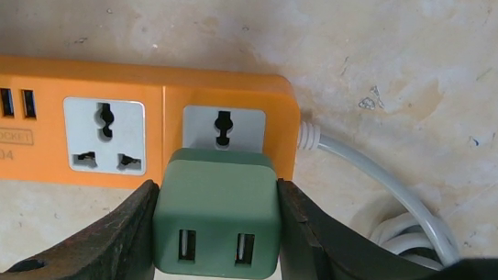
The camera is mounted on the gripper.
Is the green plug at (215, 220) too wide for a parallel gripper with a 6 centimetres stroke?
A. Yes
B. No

B.

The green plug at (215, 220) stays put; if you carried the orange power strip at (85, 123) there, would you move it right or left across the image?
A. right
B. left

A.

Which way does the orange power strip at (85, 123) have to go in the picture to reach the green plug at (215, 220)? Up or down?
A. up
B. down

B.

